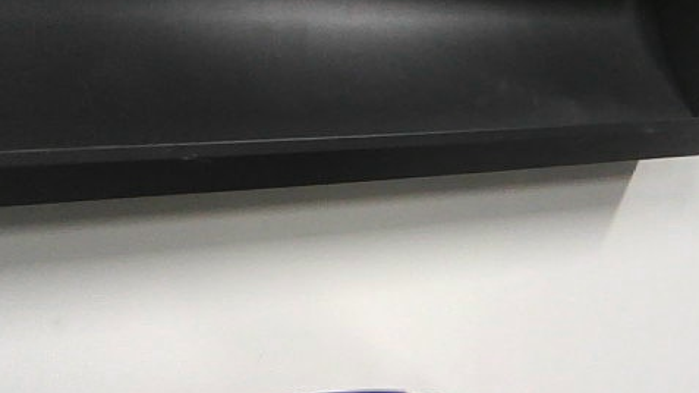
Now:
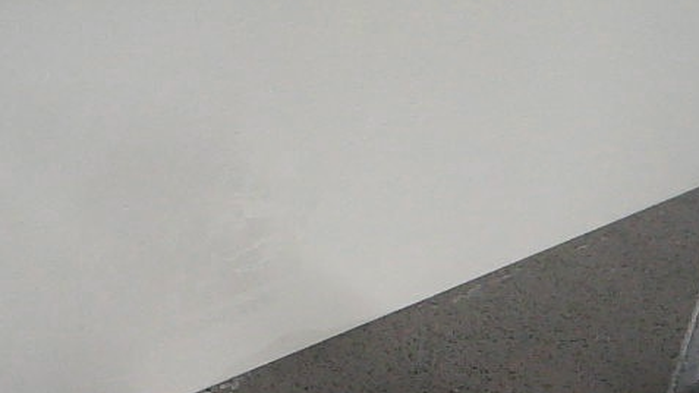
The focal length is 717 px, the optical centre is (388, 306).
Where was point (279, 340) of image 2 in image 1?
out of view
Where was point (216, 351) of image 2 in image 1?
out of view
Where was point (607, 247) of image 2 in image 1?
out of view
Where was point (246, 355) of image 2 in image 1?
out of view
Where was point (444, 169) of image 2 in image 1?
out of view
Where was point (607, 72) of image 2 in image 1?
out of view
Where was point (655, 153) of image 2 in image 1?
out of view
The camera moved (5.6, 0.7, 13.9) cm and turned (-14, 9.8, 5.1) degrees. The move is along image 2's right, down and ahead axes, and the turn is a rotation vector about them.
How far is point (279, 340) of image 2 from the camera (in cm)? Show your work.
In image 1: out of view, so can't triangulate
Depth by eye ~ 44.4 cm
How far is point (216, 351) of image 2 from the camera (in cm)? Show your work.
In image 1: out of view, so can't triangulate
Depth by eye ~ 41.8 cm
